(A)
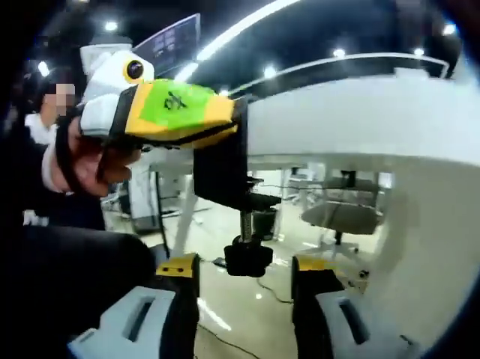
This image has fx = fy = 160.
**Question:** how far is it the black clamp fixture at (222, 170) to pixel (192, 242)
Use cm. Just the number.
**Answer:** 147.1

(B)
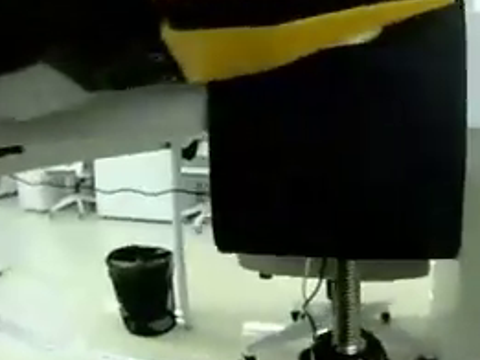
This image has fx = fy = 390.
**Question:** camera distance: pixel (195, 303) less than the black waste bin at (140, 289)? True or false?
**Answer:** False.

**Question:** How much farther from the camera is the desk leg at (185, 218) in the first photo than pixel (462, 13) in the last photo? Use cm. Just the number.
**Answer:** 60.5

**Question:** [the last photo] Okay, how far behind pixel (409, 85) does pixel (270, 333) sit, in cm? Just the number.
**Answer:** 127.7

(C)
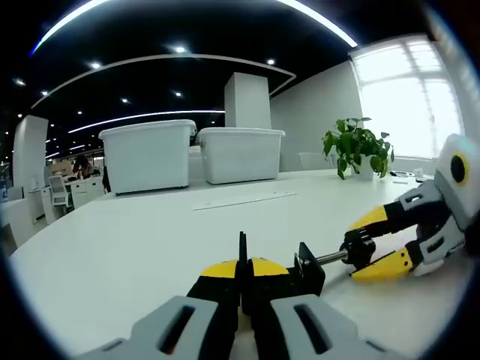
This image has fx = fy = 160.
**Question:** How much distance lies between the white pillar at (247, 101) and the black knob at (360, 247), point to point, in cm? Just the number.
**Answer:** 302.8

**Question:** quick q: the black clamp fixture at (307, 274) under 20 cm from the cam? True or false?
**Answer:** True.

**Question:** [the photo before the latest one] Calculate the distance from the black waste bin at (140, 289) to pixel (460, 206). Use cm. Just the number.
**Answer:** 140.7

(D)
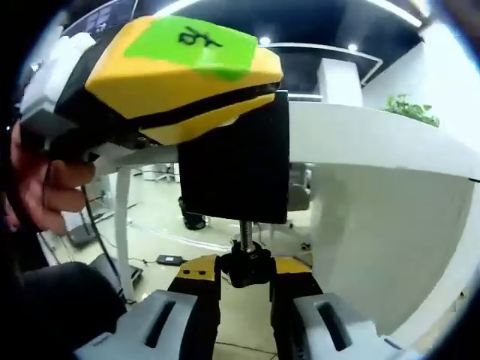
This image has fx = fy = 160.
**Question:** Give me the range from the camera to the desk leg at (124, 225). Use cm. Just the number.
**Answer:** 47.0

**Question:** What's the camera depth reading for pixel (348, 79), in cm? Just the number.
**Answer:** 213.4

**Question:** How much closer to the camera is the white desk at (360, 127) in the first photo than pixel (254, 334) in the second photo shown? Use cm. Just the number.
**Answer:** 129.9

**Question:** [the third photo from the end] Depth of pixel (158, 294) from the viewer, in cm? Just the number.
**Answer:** 138.3

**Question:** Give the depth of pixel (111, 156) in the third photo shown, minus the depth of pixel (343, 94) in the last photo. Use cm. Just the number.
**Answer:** -176.1

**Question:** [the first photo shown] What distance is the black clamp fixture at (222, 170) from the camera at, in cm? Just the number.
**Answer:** 8.1

